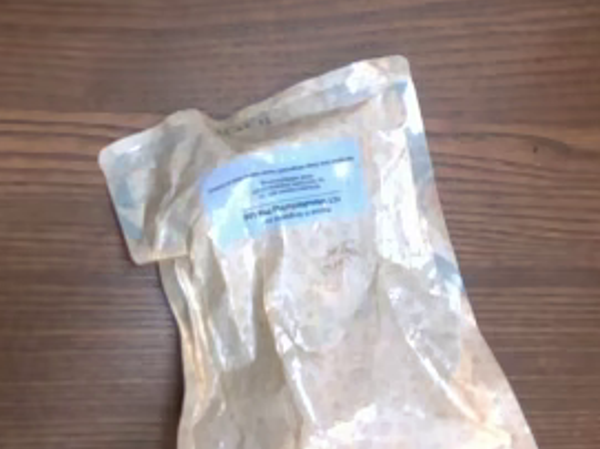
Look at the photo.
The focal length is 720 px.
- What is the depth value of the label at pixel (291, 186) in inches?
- 12.1 inches
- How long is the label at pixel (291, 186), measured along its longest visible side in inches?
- 2.9 inches
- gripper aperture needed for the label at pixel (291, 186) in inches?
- 1.3 inches
